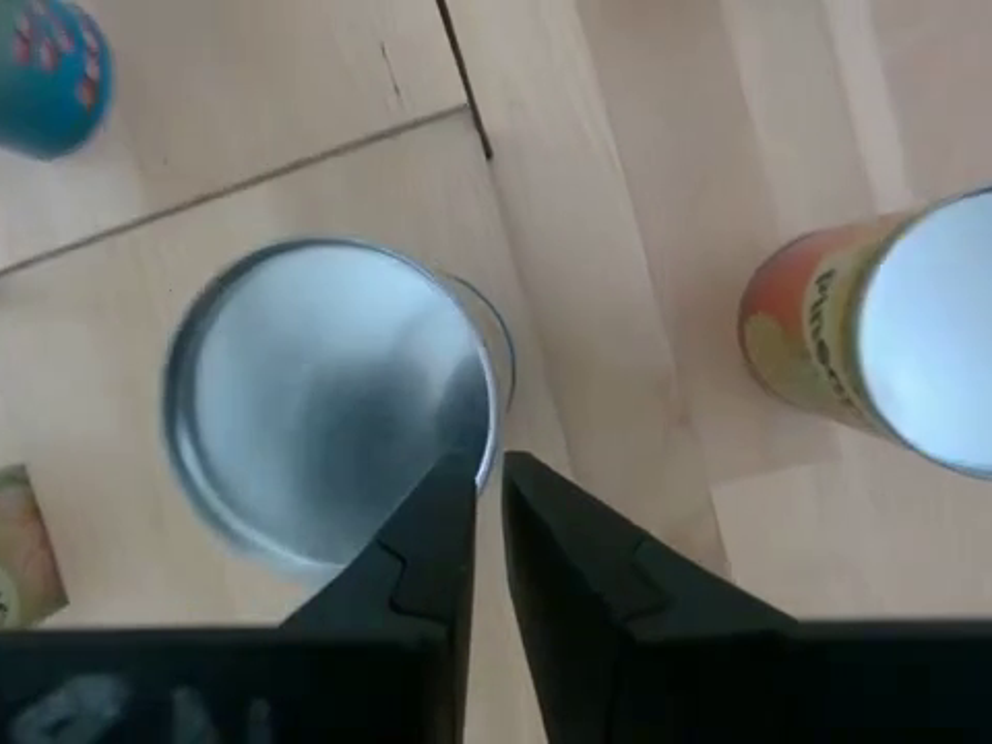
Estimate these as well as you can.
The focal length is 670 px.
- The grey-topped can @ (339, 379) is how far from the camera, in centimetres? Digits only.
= 13.1
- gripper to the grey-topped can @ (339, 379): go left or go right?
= left
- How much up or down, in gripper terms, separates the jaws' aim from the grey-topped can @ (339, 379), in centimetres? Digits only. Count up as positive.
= 0.8
